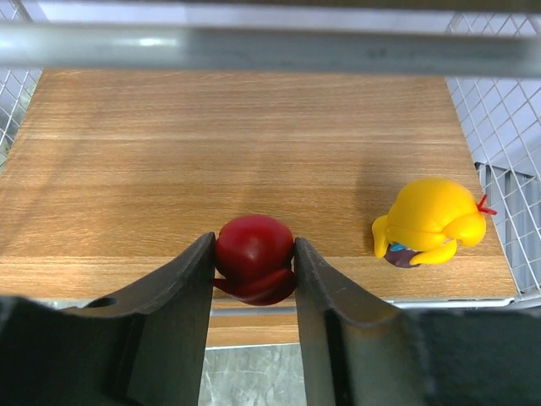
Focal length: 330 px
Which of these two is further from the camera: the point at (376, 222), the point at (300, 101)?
point at (300, 101)
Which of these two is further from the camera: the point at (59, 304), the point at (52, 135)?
point at (52, 135)
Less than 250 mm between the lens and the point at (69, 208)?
Yes
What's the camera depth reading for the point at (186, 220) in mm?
184
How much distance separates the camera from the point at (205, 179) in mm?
196
